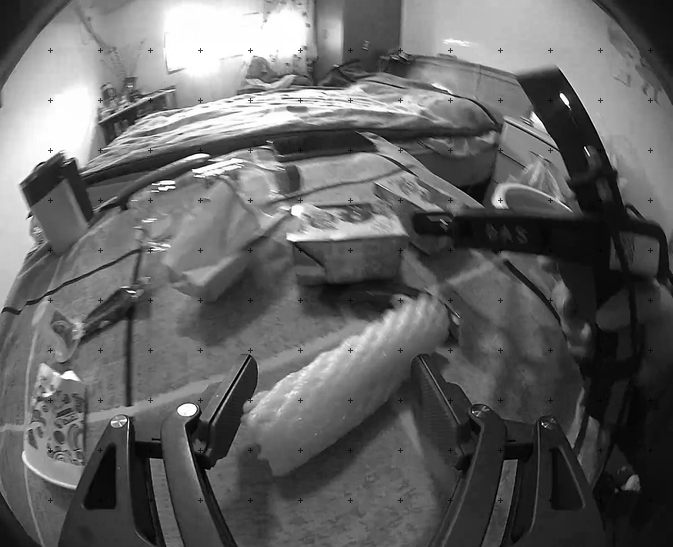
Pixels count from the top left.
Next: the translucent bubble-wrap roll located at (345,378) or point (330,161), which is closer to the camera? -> The translucent bubble-wrap roll located at (345,378).
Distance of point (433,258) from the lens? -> About 196 mm.
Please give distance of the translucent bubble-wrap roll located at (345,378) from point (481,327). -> About 104 mm.
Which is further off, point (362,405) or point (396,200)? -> Point (396,200).
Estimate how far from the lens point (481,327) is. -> About 150 mm.
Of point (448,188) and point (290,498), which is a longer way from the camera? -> Point (448,188).
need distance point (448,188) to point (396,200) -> About 119 mm.
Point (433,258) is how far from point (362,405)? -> About 136 mm.
